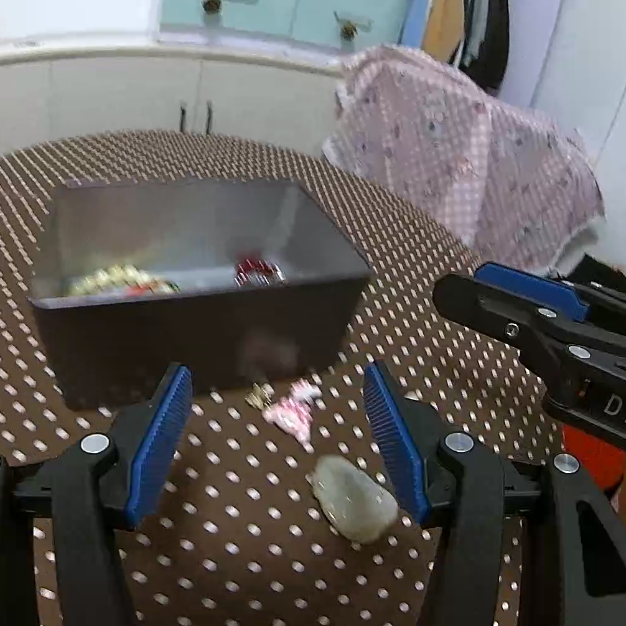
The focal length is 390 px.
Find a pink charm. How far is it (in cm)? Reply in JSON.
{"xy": [290, 414], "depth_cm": 16.8}
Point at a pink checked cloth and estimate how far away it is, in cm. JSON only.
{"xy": [494, 170], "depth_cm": 75.3}
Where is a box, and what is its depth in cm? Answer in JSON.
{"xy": [186, 231], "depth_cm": 22.5}
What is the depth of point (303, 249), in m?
0.23
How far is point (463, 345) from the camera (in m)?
0.24
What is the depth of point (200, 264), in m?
0.24
